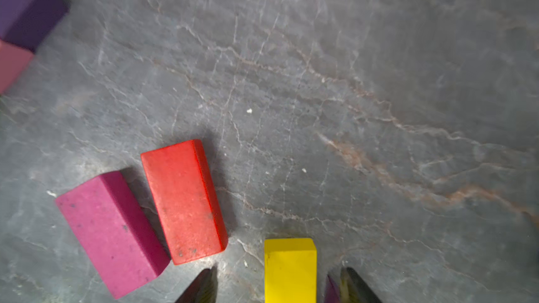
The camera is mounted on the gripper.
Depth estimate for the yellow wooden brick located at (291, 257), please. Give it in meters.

Close to 0.119 meters.

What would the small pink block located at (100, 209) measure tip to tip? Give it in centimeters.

That's around 6.0 centimeters.

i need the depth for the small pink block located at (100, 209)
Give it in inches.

About 4.5 inches from the camera.

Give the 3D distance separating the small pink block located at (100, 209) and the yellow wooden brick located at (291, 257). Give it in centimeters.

I'd say 10.6 centimeters.

